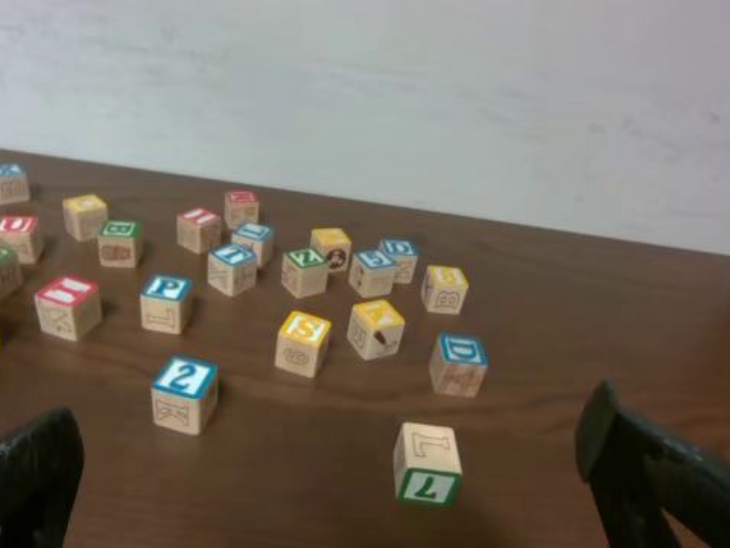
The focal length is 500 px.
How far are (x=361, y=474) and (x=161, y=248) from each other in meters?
0.28

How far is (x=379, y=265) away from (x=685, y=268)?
1.378 feet

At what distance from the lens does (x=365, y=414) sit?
325 mm

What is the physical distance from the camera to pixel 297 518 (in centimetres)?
25.5

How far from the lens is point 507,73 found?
0.56 metres

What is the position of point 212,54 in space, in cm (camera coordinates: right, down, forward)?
(-17.0, -24.3, 53.1)

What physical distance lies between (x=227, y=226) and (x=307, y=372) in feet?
0.74

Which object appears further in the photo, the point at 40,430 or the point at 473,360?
the point at 473,360

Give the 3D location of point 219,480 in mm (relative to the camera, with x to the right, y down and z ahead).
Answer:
(-79, 113, 263)

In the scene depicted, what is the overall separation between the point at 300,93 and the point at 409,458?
433 mm

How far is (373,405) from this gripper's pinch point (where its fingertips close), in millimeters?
245

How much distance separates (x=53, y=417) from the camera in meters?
0.08

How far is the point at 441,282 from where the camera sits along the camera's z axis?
429 mm

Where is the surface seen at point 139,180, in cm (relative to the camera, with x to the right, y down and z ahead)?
(-26.8, -11.1, 56.3)

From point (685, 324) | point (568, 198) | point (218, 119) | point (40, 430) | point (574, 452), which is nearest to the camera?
point (40, 430)

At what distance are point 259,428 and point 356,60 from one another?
0.41m

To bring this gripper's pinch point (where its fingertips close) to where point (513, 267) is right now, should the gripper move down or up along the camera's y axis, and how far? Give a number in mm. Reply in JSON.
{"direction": "up", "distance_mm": 42}

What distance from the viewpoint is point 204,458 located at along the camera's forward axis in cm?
27.2

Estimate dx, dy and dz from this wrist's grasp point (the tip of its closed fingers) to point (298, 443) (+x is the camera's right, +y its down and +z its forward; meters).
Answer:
(-0.032, 0.067, 0.200)

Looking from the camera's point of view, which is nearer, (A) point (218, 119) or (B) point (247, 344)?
(B) point (247, 344)

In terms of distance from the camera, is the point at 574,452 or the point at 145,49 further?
the point at 145,49

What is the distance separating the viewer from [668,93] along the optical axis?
57.4cm

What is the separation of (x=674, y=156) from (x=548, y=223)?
0.16 metres

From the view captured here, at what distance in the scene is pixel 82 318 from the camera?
0.33 m

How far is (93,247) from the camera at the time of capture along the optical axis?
1.403 feet

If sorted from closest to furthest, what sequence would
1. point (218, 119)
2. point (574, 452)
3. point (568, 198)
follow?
point (574, 452)
point (218, 119)
point (568, 198)

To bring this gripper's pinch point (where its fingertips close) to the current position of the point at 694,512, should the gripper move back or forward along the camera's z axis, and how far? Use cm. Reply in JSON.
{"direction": "back", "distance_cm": 2.2}
